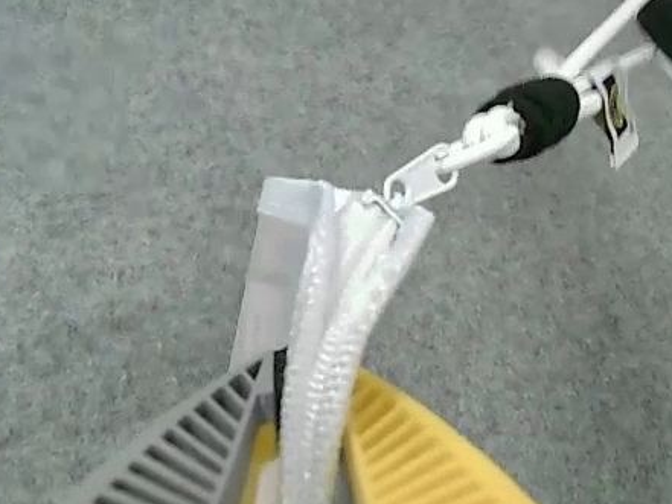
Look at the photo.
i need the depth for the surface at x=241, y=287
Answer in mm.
around 364 millimeters

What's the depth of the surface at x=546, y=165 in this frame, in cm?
around 55.0 centimeters

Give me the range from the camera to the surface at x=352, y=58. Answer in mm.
around 517 millimeters

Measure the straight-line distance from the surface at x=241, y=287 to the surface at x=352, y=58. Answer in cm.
around 23.1 centimeters

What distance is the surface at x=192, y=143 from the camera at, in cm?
around 40.3 centimeters

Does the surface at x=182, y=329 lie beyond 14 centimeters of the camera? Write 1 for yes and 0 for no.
1

